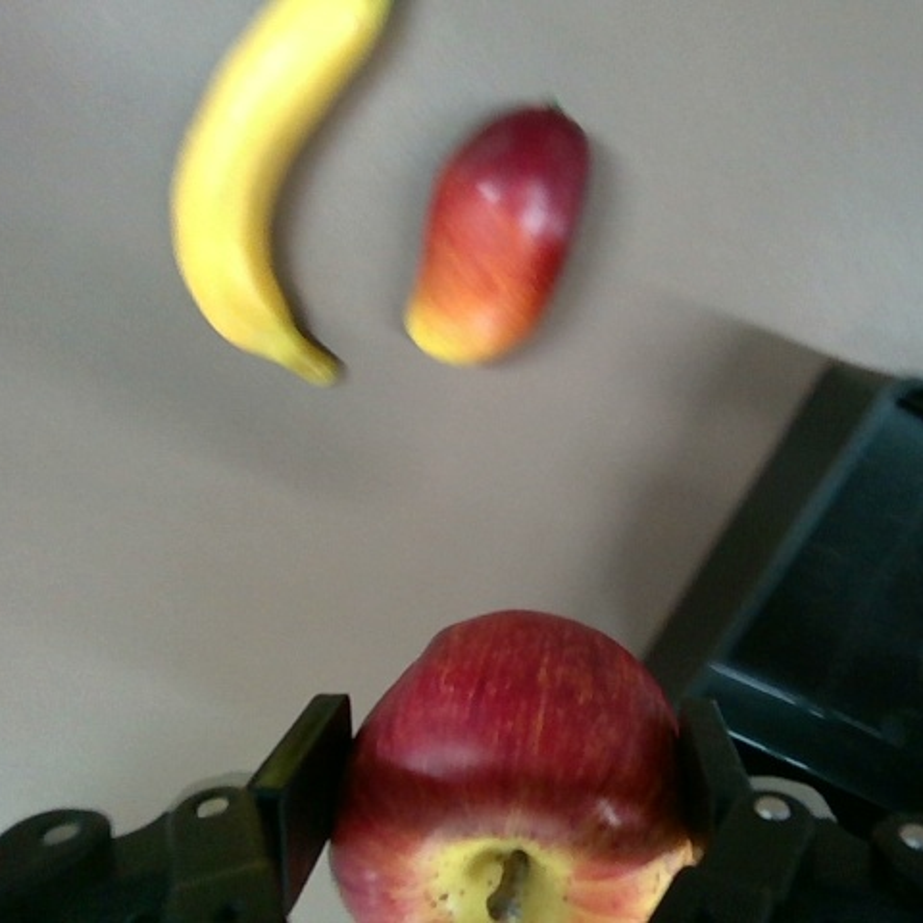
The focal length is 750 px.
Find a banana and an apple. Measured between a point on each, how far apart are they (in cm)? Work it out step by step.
Banana: at (274, 87), depth ≈ 31.9 cm
Apple: at (512, 797), depth ≈ 12.5 cm
Offset across the image ≈ 24.9 cm
Depth offset = 31.9 − 12.5 = 19.4 cm
Distance = √(offset across the image² + depth offset²) = √(24.9² + 19.4²) = 31.6 cm
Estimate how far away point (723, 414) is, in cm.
39.0
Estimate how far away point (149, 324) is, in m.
0.393
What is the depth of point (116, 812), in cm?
49.5
